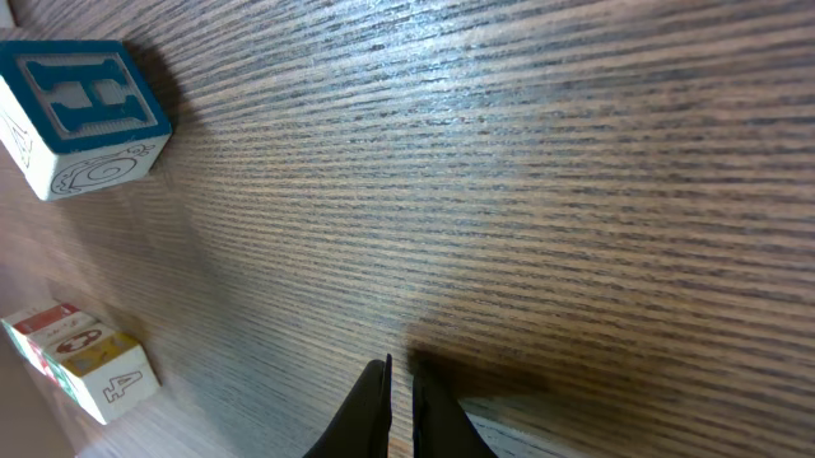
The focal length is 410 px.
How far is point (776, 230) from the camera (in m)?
0.050
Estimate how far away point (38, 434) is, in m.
0.513
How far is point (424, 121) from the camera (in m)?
0.071
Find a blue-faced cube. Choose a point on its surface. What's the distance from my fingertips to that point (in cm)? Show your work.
Where the fingertips would meet: pixel (402, 379), depth ≈ 9.5 cm
Blue-faced cube: pixel (85, 129), depth ≈ 10.2 cm
Forward = object depth - fingertip depth = 10.2 - 9.5 = 0.7 cm
Right of the fingertips ≈ -7.9 cm
Down from the fingertips ≈ -5.9 cm
Straight-line distance = √(forward² + right² + down²) = √(0.7² + (-7.9)² + (-5.9)²) = 9.9 cm
